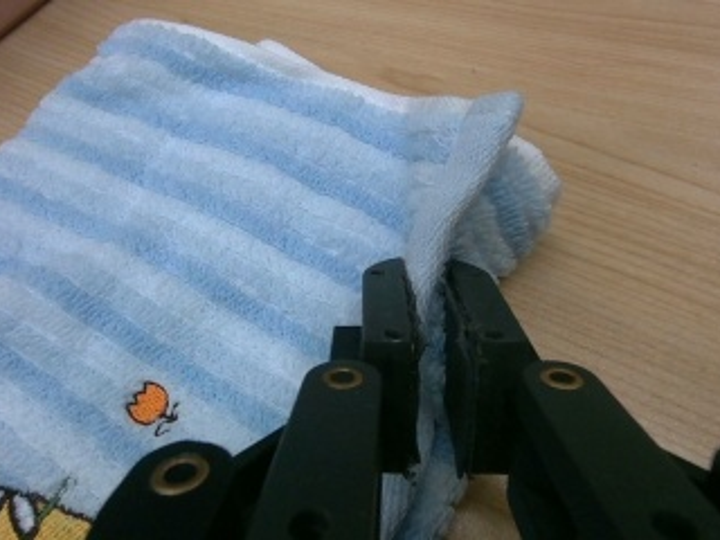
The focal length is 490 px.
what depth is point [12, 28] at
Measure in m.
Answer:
0.207 metres.
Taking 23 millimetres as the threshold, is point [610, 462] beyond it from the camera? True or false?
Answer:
True.
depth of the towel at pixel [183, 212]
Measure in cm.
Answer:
12.5 centimetres.
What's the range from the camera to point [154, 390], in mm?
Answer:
90 millimetres.
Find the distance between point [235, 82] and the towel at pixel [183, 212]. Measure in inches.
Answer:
1.7 inches.
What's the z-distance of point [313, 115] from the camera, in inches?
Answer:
4.7 inches.
